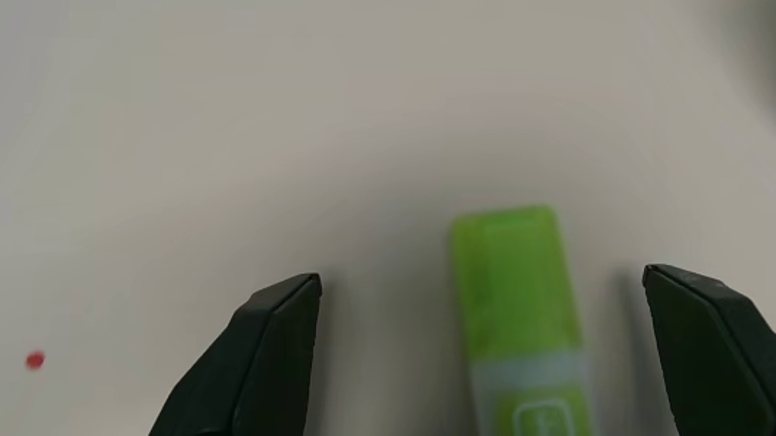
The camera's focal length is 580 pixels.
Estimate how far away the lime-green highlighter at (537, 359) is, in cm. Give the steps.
True size ≈ 2.4 cm
Edge pixels: (468, 369), (583, 353)
Size in pixels = √((583 − 468)² + (369 − 353)²) = 116 px
Distance from the camera = focal length × true size / size in pixels = 580 × 2.4 / 116 = 12.0 cm
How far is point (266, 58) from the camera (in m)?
0.15
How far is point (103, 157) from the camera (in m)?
0.14
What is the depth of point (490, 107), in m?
0.15
